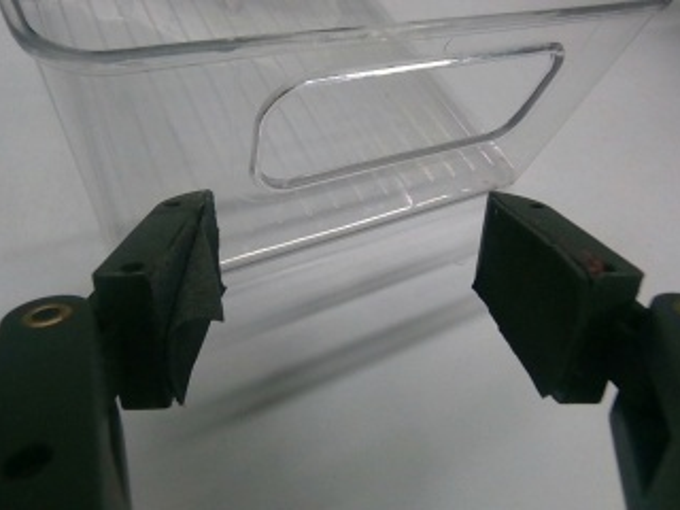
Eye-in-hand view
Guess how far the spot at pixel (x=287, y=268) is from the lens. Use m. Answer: 0.15 meters
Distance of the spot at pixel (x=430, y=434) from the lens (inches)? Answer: 5 inches
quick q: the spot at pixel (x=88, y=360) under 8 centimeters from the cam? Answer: yes
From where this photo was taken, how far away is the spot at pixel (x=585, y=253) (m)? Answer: 0.08 meters
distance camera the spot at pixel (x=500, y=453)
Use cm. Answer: 14 centimeters
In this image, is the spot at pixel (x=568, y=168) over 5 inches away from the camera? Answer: yes
